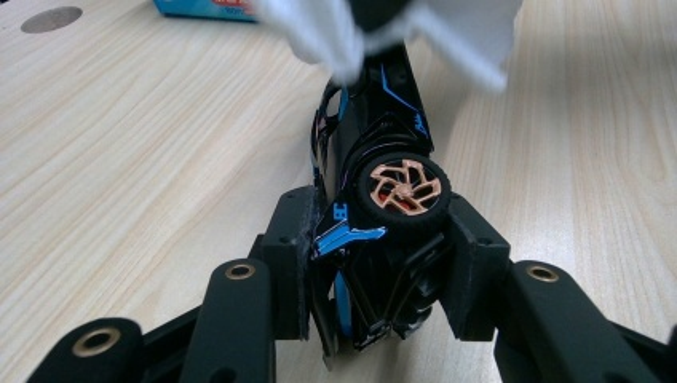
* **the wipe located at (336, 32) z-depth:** 8.8 cm.
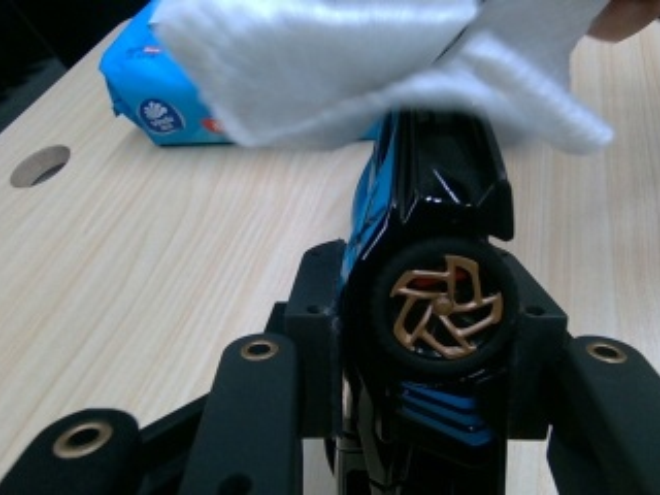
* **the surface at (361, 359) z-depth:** 8.1 cm.
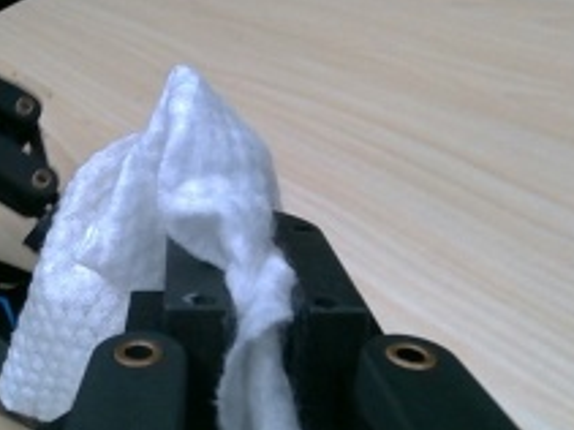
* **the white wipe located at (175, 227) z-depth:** 8.5 cm.
